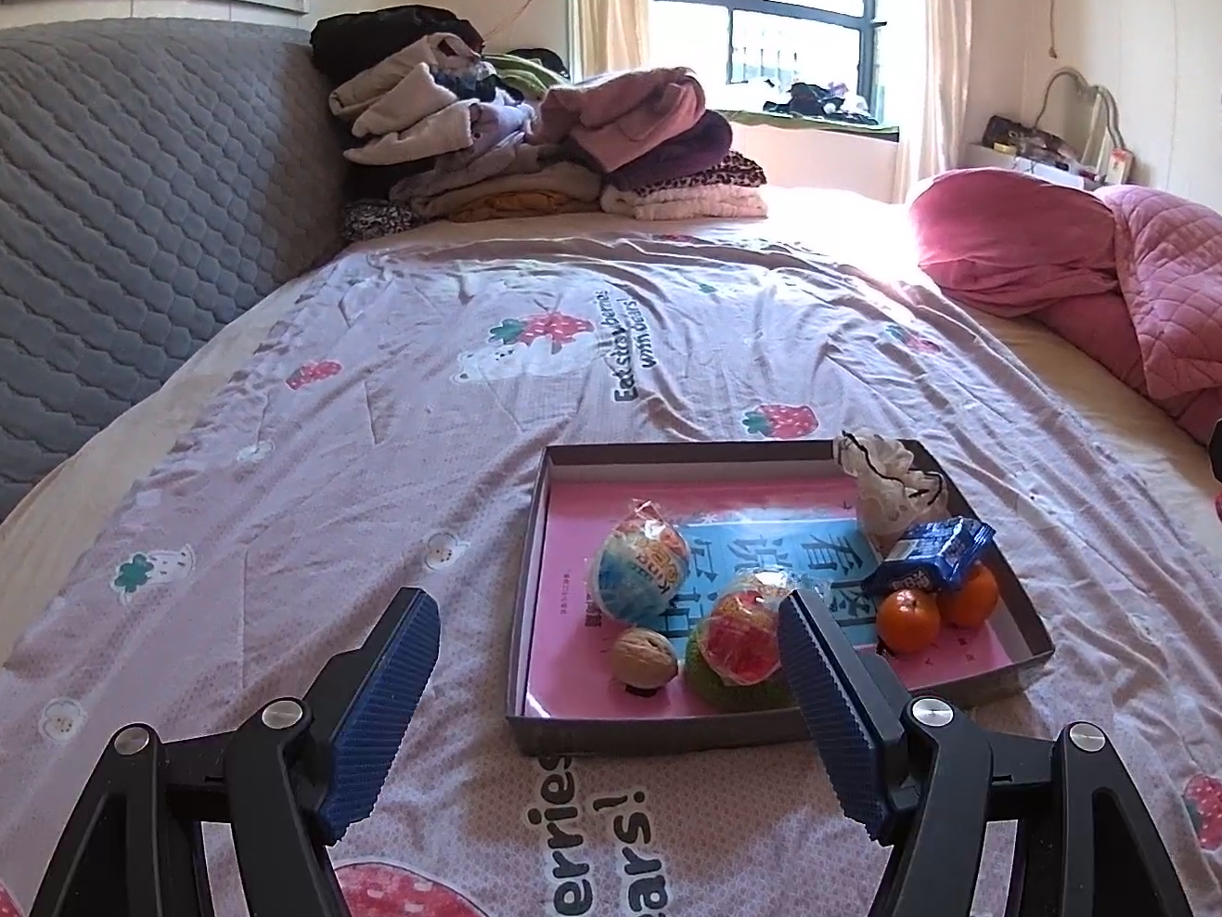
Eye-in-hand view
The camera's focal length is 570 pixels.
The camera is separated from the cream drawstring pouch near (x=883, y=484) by 33.2 centimeters.
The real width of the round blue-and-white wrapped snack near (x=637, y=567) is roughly 4.7 centimeters.
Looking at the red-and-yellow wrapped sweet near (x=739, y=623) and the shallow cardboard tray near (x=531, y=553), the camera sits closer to the red-and-yellow wrapped sweet.
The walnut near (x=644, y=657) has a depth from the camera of 26.8 centimeters.
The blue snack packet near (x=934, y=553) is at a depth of 28.7 centimeters.
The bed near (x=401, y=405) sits 50.8 centimeters from the camera.
